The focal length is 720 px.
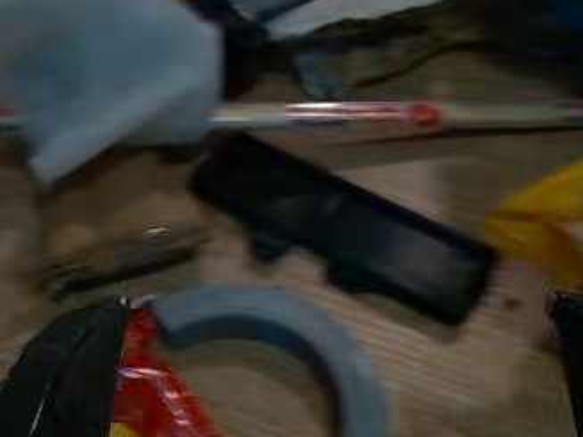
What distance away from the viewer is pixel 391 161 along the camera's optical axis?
263 millimetres

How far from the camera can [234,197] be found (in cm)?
24.1

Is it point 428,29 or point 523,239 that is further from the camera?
point 428,29

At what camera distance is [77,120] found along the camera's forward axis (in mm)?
228

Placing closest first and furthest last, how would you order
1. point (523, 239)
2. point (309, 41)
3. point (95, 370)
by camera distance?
point (95, 370) < point (523, 239) < point (309, 41)

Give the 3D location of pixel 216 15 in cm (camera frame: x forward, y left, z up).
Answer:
(26.5, 2.7, 7.5)

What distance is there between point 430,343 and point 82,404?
0.138m

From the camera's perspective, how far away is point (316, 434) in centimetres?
19.0

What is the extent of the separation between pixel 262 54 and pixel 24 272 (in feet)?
0.409

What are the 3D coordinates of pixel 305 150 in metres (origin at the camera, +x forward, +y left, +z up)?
(0.263, -0.005, 0.025)

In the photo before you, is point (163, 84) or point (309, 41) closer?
point (163, 84)

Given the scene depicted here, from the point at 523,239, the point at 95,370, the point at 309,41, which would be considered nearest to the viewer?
the point at 95,370

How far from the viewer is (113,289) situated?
0.218 metres

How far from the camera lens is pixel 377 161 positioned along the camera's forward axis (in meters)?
0.263

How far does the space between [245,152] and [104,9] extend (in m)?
0.066

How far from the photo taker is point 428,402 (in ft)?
0.652

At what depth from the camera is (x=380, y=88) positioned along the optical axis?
29.5 cm

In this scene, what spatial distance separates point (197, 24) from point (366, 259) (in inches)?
3.69

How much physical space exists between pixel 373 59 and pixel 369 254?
10.1 centimetres

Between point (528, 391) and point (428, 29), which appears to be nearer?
point (528, 391)

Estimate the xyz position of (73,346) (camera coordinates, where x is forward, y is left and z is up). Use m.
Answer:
(0.092, 0.028, -0.016)

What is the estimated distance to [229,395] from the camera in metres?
0.196

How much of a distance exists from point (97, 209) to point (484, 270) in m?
0.123
